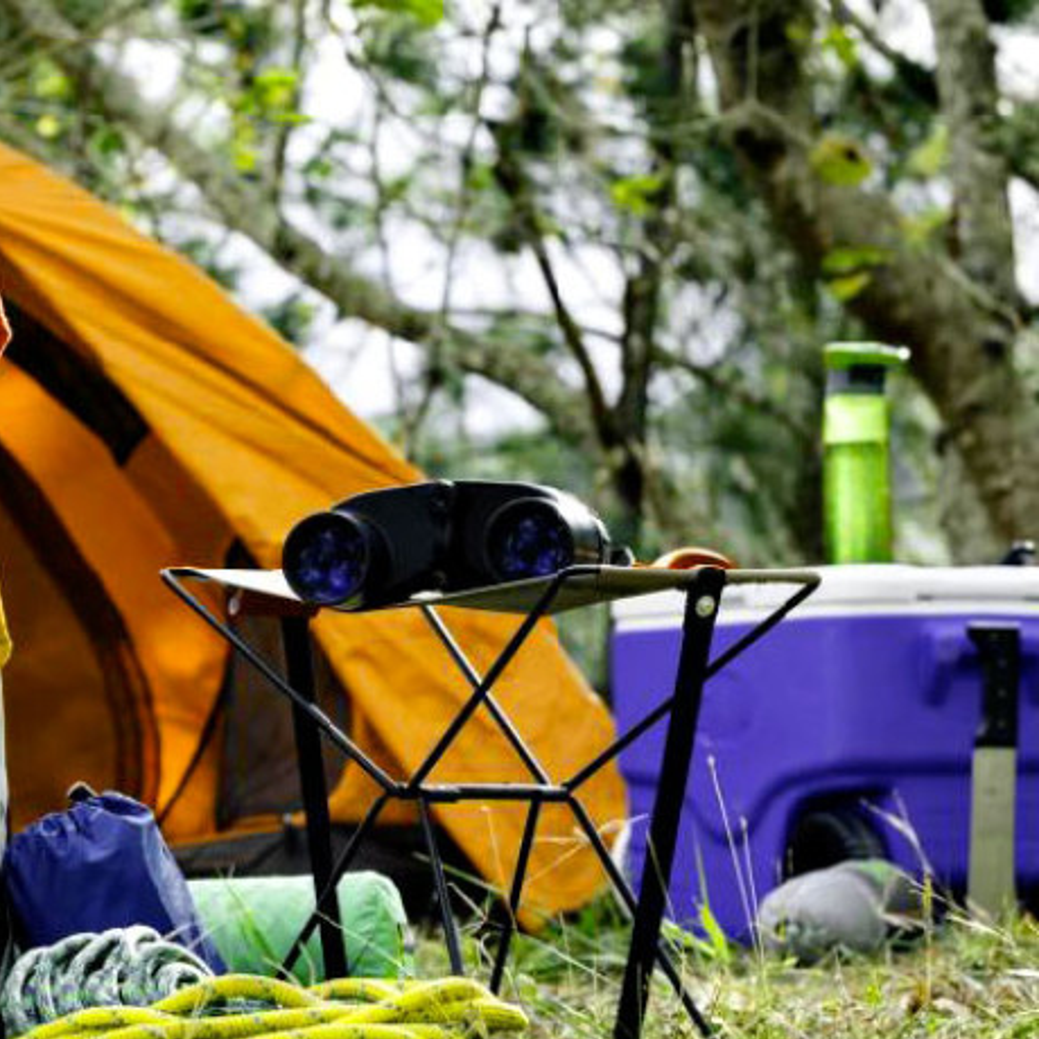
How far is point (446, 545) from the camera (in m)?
3.914
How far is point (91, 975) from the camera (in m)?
4.211
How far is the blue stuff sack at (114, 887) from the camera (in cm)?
478.1
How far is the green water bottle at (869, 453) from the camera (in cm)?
678.1
